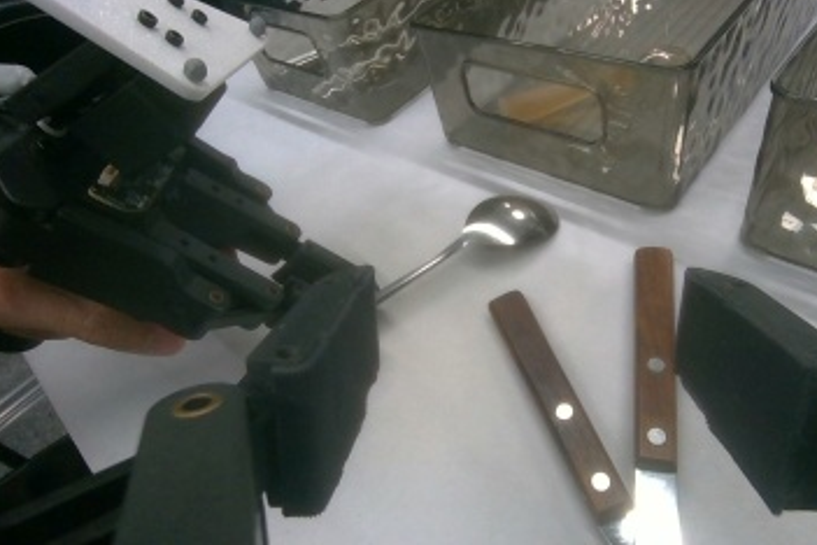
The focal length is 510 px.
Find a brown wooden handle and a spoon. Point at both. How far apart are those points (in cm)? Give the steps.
Brown wooden handle: at (592, 469), depth ≈ 16.4 cm
Spoon: at (510, 222), depth ≈ 25.1 cm
Difference across the image ≈ 9.0 cm
Depth difference = 25.1 - 16.4 = 8.7 cm
Straight-line distance = √(difference across the image² + depth difference²) = √(9.0² + 8.7²) = 12.5 cm
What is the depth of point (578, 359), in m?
0.20
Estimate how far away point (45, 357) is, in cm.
26.0
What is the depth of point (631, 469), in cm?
17.2
